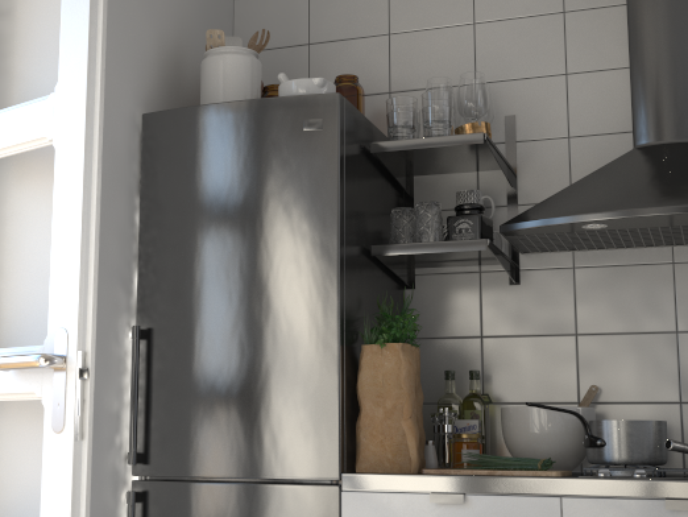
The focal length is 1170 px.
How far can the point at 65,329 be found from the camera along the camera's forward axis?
243 centimetres

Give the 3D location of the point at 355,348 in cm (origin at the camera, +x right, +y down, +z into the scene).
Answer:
(3, 23, 303)

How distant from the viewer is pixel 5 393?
2528mm

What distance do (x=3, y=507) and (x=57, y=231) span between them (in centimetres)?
70

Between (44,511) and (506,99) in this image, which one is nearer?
(44,511)

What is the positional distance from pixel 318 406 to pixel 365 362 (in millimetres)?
177

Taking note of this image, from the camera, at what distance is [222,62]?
325 cm

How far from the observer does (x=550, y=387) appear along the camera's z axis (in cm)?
339

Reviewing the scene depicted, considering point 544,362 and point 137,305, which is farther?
point 544,362

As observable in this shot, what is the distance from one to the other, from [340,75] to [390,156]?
0.32 metres

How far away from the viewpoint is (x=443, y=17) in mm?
3662

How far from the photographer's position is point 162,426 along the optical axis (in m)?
3.00

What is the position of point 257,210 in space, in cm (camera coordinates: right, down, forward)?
(-22, -12, 301)

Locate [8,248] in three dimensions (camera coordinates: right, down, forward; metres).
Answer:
(-0.82, -0.02, 2.80)

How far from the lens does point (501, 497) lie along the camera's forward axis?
274 cm

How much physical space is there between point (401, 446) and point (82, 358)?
34.8 inches

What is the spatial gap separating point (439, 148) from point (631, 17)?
0.63 m

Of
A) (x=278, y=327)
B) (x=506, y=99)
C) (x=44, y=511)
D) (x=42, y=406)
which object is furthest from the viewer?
(x=506, y=99)

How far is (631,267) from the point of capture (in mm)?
3378

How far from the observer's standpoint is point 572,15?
3.54 m

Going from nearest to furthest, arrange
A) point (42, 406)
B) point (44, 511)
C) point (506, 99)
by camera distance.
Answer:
point (44, 511)
point (42, 406)
point (506, 99)

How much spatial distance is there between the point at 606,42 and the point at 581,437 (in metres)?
1.17

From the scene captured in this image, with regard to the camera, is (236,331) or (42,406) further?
(236,331)
